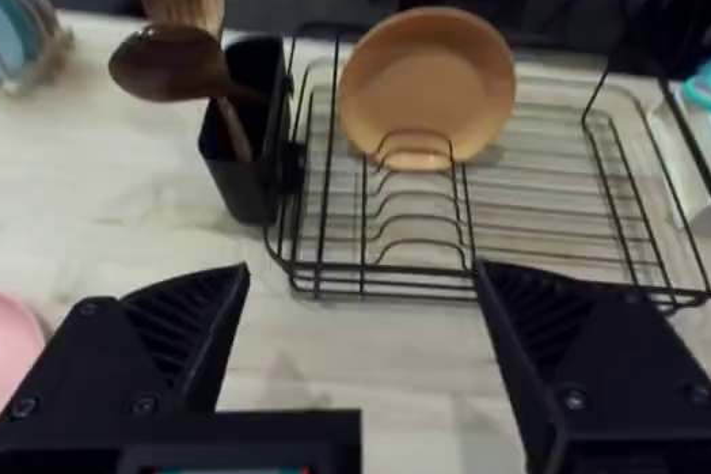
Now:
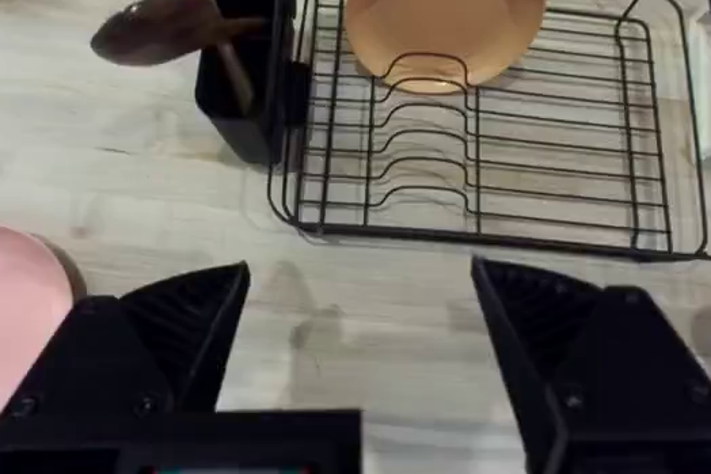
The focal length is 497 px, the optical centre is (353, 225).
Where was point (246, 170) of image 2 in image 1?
[242, 240]
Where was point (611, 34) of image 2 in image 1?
[578, 122]
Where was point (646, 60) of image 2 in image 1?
[614, 142]
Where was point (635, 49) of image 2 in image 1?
[603, 133]
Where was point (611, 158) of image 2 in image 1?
[598, 222]
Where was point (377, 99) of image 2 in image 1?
[369, 175]
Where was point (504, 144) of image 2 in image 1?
[494, 211]
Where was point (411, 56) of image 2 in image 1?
[399, 134]
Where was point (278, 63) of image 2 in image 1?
[276, 125]
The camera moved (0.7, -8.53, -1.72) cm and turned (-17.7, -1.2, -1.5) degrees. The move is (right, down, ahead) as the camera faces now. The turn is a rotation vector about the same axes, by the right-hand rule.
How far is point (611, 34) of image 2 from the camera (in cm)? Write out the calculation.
Same point in image 1: (578, 122)
Lens distortion: small
Without the rotation = (578, 122) rotated by (17.7, 1.2, 1.5) degrees = (625, -50)
Shift in y = -50 − 34 = -84 px
Pixels from centre = -50 − 225 = -275 px
Depth = (focal length × move down − pixels from centre × move ahead) / shift = (497 × (-8.53) − (-275) × (-1.72)) / (-84) = (-4239.41 − 473) / (-84) = -4712.41 / (-84) = 56.1 cm
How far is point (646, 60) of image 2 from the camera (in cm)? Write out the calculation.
Same point in image 1: (614, 142)
Lens distortion: small
Without the rotation = (614, 142) rotated by (17.7, 1.2, 1.5) degrees = (661, -24)
Shift in y = -24 − 60 = -84 px
Pixels from centre = -24 − 225 = -249 px
Depth = (focal length × move down − pixels from centre × move ahead) / shift = (497 × (-8.53) − (-249) × (-1.72)) / (-84) = (-4239.41 − 428.28) / (-84) = -4667.69 / (-84) = 55.6 cm
